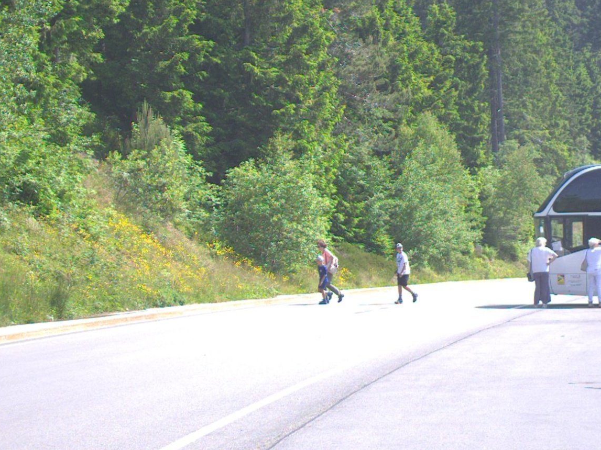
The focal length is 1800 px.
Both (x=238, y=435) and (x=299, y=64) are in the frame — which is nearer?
(x=238, y=435)

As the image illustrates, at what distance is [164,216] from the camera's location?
184 feet

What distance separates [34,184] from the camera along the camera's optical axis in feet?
154

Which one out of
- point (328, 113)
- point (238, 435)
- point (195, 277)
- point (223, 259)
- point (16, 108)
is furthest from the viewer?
point (328, 113)

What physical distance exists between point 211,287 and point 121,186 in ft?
16.4

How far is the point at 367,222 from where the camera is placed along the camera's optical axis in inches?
3109

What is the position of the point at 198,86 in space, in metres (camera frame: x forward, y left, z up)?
(68.74, 3.88, 5.25)

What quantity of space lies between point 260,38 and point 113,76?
7191mm

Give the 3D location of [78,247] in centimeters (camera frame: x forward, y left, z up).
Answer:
(4584, 564, -58)

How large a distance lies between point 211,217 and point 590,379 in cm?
4422

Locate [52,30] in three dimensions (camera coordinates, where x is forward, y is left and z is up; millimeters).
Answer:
(49651, 6821, 5306)

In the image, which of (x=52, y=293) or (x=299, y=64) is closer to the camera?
(x=52, y=293)

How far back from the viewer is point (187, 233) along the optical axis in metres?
56.7

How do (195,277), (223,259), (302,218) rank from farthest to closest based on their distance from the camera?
(302,218)
(223,259)
(195,277)

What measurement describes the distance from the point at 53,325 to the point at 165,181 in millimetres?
23364

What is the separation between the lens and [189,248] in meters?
54.6

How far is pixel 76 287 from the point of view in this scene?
4052 cm

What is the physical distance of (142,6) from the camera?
67.3 m

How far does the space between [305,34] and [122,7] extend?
1669 cm

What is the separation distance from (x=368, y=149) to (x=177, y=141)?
76.2 feet

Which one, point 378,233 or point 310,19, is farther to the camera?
point 378,233

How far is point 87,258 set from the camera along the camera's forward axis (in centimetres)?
4466

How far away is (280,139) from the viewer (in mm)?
69086
